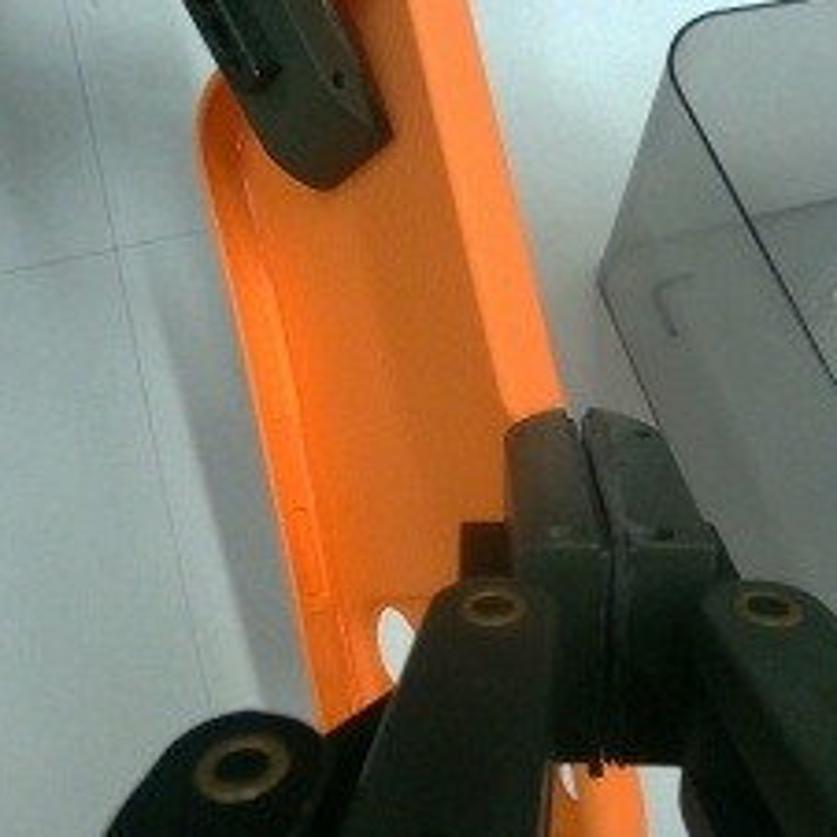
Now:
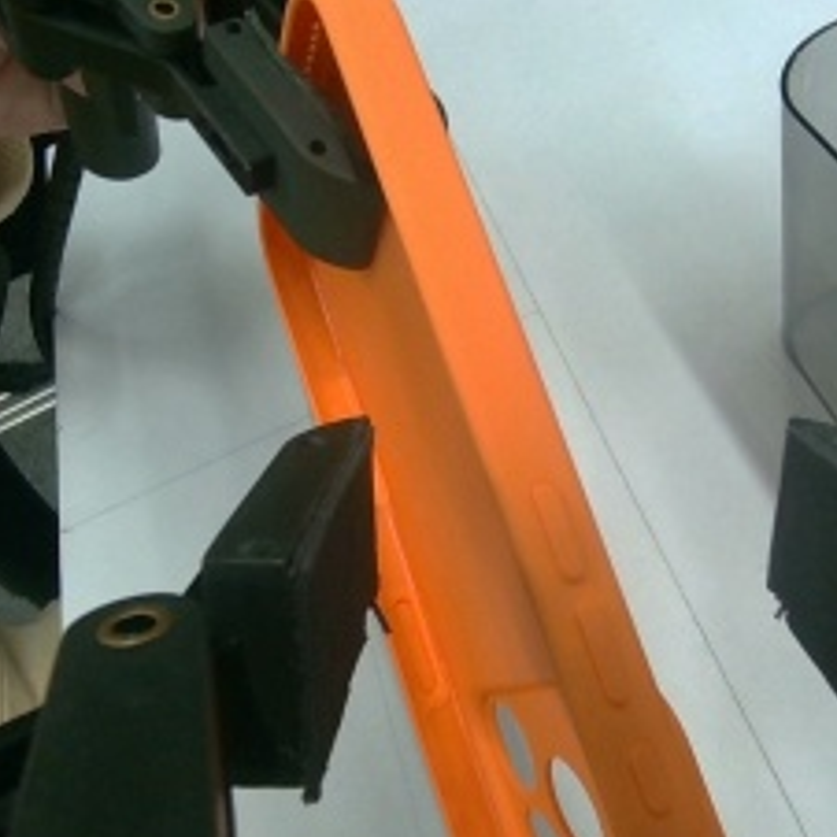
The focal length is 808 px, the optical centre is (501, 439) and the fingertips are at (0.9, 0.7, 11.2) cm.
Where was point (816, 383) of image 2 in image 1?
[619, 321]
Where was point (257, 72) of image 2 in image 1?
out of view
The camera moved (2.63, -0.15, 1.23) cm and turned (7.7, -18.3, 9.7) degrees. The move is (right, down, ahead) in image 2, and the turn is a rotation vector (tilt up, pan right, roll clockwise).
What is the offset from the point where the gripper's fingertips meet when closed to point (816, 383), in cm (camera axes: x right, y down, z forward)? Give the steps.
In image 1: (619, 321)
Lens distortion: small
With the camera's turn undone = (619, 321) rotated by (-7.7, 18.3, -9.7) degrees = (886, 381)
Disparity in x = 886 − 816 = 70 px
Pixels from centre = 886 − 501 = 385 px
Depth = (focal length × move right − pixels from centre × move ahead) ÷ disparity = (808 × 2.63 − 385 × 1.23) ÷ 70 = (2125.04 − 473.55) ÷ 70 = 1651.49 ÷ 70 = 23.6 cm
Right of the camera = (x − centre x) × depth ÷ focal length = (816 − 501) × 23.6 ÷ 808 = 9.2 cm
Down from the camera = (y − centre y) × depth ÷ focal length = (383 − 439) × 23.6 ÷ 808 = -1.6 cm
Offset = (right, down, depth) − fingertips = (9.2, -1.6, 23.6) − (0.9, 0.7, 11.2) = (8.3, -2.3, 12.4) cm
Between the fingers? no
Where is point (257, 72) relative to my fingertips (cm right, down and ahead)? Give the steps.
In image 1: out of view, so can't triangulate
Estimated depth ≈ 12.6 cm
Right of the camera = (x − centre x) × depth ÷ focal length = (257 − 501) × 12.6 ÷ 808 = -3.8 cm
Down from the camera = (y − centre y) × depth ÷ focal length = (72 − 439) × 12.6 ÷ 808 = -5.7 cm
Offset = (right, down, depth) − fingertips = (-3.8, -5.7, 12.6) − (0.9, 0.7, 11.2) = (-4.7, -6.4, 1.4) cm
Between the fingers? no
